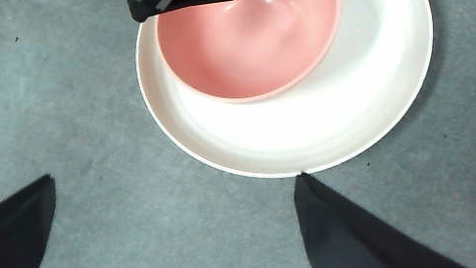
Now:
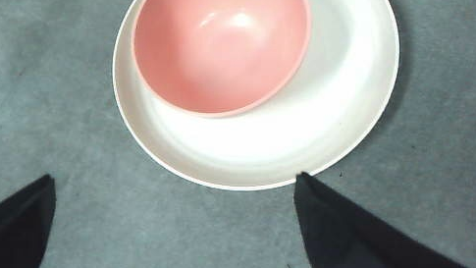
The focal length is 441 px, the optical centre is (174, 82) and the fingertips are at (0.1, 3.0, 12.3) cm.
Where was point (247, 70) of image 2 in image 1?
[273, 55]
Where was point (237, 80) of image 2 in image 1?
[261, 65]
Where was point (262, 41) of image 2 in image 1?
[289, 26]
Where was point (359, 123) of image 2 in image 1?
[389, 111]
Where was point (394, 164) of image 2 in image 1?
[424, 153]
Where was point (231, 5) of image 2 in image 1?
out of view
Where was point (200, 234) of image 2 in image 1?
[223, 220]
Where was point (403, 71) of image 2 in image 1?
[437, 57]
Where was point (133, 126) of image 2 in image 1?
[157, 111]
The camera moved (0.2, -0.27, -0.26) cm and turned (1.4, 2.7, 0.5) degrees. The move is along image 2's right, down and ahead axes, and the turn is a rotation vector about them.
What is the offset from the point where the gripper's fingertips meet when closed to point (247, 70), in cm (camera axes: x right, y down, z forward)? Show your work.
In image 1: (273, 55)
Lens distortion: small
With the camera's turn undone = (273, 55) rotated by (-1.4, -2.7, -0.5) degrees = (251, 65)
Parallax in y = 65 - 70 = -5 px, too small to triangulate
Estimated depth ≈ 33.4 cm
Right of the camera = (x - centre x) * depth / focal length = (247 - 174) * 33.4 / 441 = 5.5 cm
Down from the camera = (y - centre y) * depth / focal length = (70 - 82) * 33.4 / 441 = -0.9 cm
Offset = (right, down, depth) - fingertips = (5.5, -0.9, 33.4) - (0.1, 3.0, 12.3) = (5.4, -3.9, 21.1) cm
Between the fingers? no
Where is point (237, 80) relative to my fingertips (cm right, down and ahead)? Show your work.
In image 1: (261, 65)
Lens distortion: small
With the camera's turn undone = (261, 65) rotated by (-1.4, -2.7, -0.5) degrees = (239, 75)
Parallax in y = 75 - 80 = -5 px, too small to triangulate
Estimated depth ≈ 33.1 cm
Right of the camera = (x - centre x) * depth / focal length = (237 - 174) * 33.1 / 441 = 4.7 cm
Down from the camera = (y - centre y) * depth / focal length = (80 - 82) * 33.1 / 441 = -0.2 cm
Offset = (right, down, depth) - fingertips = (4.7, -0.2, 33.1) - (0.1, 3.0, 12.3) = (4.6, -3.2, 20.8) cm
Between the fingers? no
